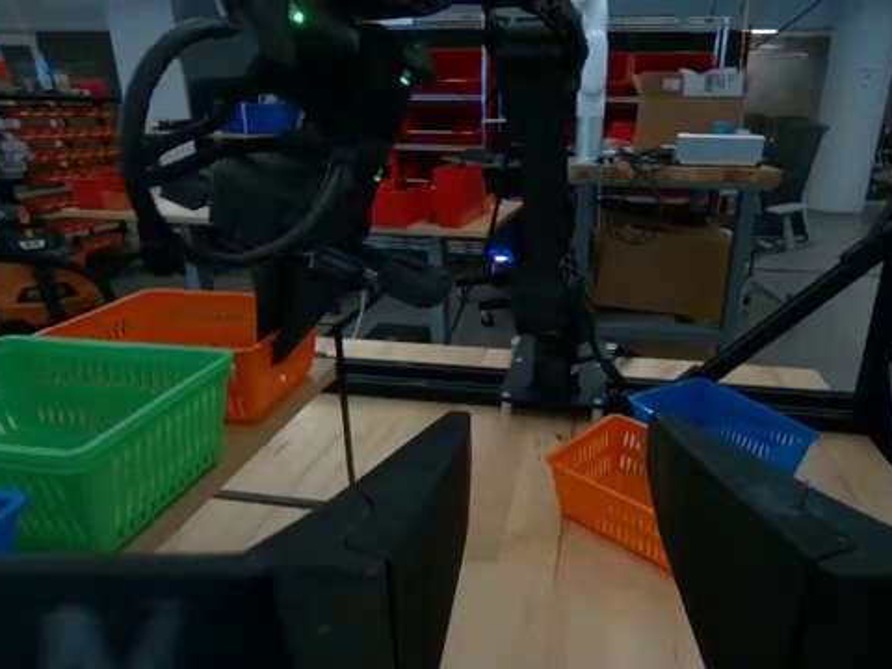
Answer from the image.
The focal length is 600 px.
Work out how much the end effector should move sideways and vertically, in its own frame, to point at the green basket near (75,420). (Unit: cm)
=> Move 27.9 centimeters left and 11.5 centimeters down.
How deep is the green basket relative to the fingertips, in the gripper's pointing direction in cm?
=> 22.7 centimeters along the approach axis.
